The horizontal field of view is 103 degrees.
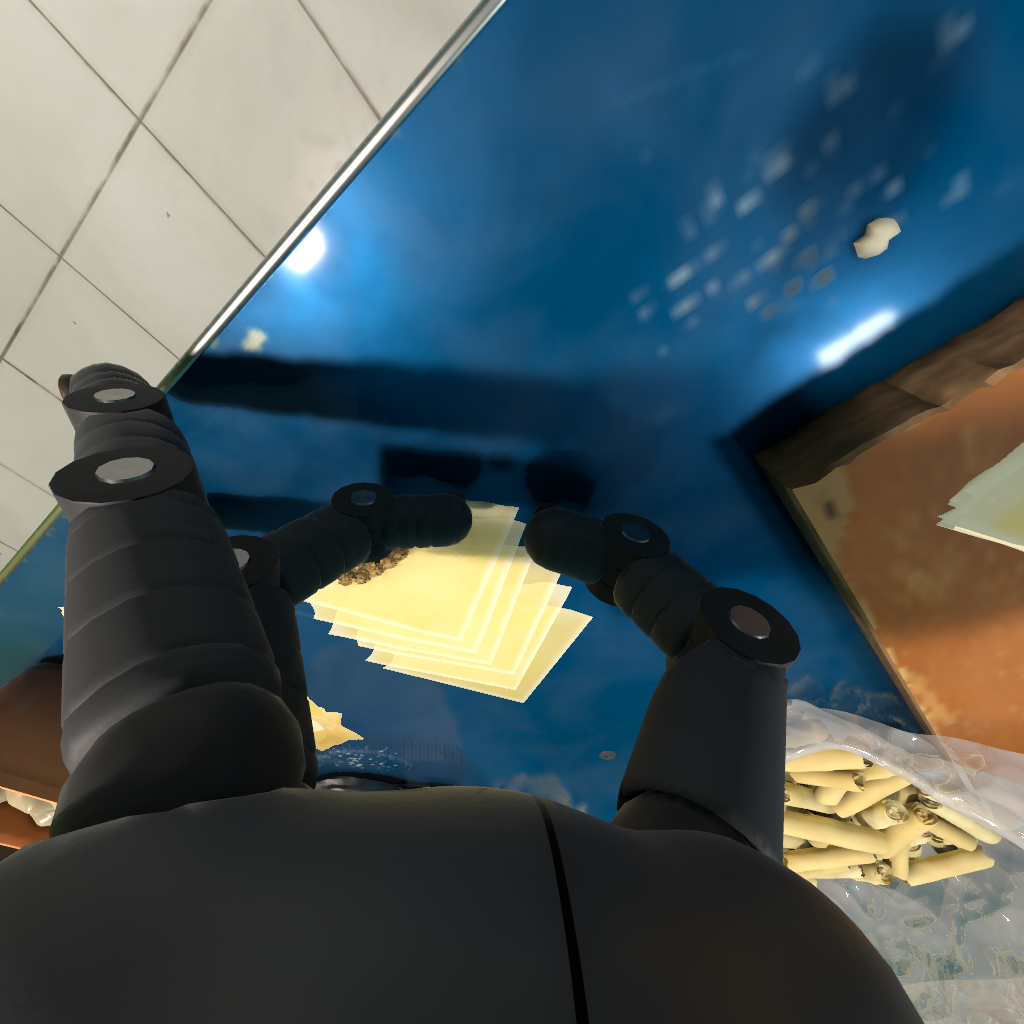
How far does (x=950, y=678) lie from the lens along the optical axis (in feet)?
0.500

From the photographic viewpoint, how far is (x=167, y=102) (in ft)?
2.016

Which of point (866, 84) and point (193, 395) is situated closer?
point (866, 84)

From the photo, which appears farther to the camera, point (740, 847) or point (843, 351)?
point (843, 351)

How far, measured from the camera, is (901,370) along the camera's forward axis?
0.349 feet

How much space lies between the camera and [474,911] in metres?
0.026

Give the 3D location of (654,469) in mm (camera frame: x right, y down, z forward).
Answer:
(44, -13, 127)

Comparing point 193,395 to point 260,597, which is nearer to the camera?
point 260,597

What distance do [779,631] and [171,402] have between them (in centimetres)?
16.9

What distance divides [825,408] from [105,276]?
112.8cm

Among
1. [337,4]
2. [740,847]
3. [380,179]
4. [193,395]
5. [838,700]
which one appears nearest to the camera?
[740,847]

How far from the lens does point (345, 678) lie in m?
0.197

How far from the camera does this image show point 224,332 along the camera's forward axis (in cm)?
10.6

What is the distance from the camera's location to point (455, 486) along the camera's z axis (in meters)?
0.132

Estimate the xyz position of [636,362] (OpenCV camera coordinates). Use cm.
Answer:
(3.3, -4.0, 10.8)

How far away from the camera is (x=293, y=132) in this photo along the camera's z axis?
631 mm

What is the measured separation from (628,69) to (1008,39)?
0.068 metres

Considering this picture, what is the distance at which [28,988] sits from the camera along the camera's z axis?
0.022 metres

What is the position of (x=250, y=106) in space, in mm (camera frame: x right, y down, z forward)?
(-395, -612, 615)

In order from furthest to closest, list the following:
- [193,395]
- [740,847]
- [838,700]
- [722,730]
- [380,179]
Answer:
1. [838,700]
2. [193,395]
3. [380,179]
4. [722,730]
5. [740,847]

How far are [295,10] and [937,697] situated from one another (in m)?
0.976

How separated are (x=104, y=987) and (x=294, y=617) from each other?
6.5cm

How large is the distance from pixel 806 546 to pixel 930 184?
0.100 metres
